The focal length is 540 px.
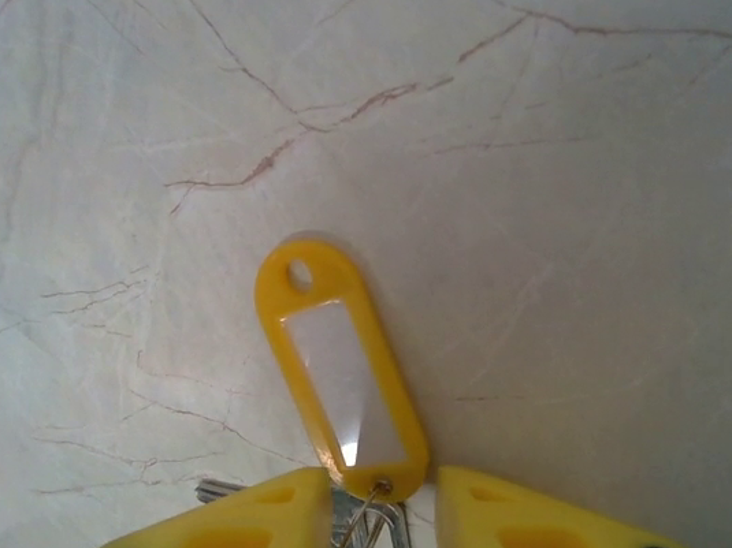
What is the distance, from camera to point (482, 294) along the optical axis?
79 millimetres

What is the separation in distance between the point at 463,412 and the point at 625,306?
0.099 feet

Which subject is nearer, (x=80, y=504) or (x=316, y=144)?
(x=316, y=144)

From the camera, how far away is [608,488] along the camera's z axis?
3.08 inches

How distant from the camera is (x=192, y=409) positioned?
0.377 feet

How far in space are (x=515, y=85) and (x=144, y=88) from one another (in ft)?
0.213

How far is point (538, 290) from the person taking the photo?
0.246ft

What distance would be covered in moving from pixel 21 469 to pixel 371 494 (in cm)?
12.3

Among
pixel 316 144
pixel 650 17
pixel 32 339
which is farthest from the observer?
pixel 32 339

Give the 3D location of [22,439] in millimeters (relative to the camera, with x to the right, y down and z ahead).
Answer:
(-98, 47, 152)

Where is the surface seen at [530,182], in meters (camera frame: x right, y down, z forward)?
(0.022, -0.012, 0.071)

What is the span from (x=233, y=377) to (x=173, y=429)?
0.085ft

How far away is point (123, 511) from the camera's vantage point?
0.139 metres

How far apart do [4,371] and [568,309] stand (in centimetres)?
14.7

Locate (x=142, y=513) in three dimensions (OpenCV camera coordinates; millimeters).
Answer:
(-57, 61, 135)

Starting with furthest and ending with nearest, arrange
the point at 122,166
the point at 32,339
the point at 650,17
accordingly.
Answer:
1. the point at 32,339
2. the point at 122,166
3. the point at 650,17

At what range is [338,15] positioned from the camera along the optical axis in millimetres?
77

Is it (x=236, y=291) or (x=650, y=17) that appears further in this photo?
(x=236, y=291)

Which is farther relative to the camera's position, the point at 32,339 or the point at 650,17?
the point at 32,339

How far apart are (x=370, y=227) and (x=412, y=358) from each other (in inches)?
0.88

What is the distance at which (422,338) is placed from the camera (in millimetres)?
85

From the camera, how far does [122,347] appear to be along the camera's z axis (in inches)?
4.71

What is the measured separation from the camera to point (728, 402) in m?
0.068
